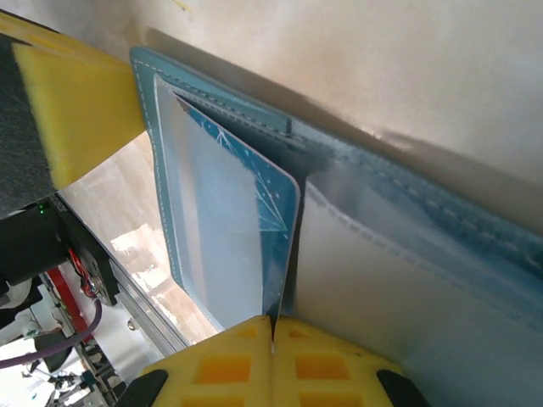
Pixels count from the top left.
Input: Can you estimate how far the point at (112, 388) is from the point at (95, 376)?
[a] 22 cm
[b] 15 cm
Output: [a] 22 cm
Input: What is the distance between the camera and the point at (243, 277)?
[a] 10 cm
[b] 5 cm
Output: [a] 10 cm
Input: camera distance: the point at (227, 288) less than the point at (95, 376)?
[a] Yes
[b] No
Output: [a] Yes
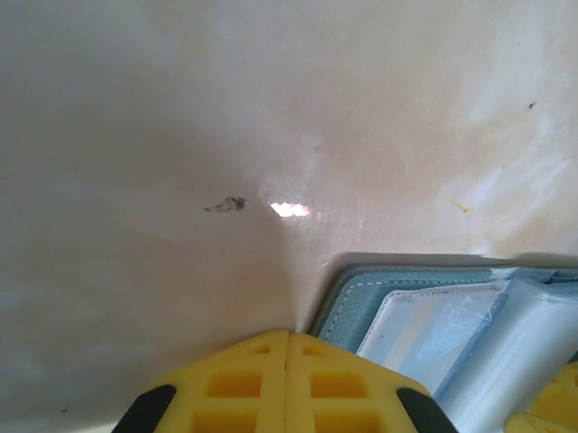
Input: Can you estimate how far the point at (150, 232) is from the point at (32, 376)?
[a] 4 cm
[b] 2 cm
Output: [a] 4 cm
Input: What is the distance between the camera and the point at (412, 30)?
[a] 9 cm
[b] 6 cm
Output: [b] 6 cm
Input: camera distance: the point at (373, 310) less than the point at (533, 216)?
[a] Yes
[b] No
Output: [a] Yes
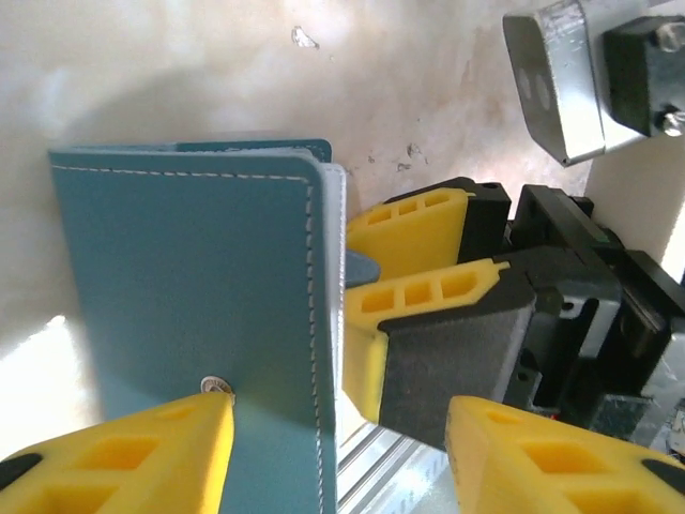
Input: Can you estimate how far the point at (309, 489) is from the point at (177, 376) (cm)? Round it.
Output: 4 cm
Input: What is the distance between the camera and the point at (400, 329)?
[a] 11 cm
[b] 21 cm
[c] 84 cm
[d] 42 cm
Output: [a] 11 cm
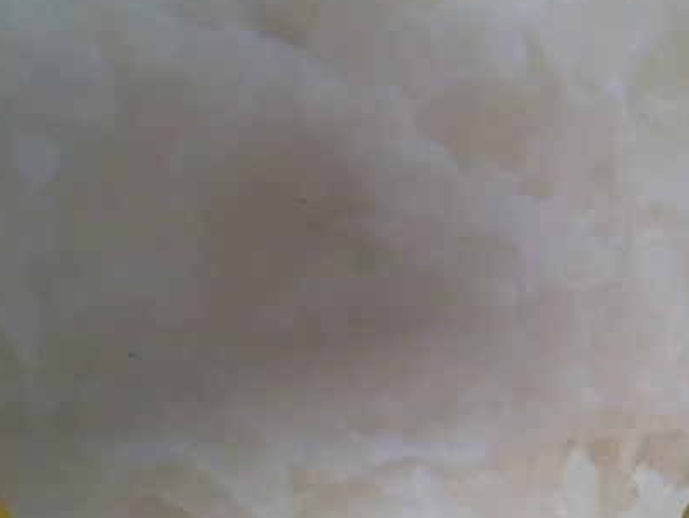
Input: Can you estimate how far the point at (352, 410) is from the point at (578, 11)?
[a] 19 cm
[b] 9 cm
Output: [b] 9 cm
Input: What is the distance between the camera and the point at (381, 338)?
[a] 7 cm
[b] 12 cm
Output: [b] 12 cm
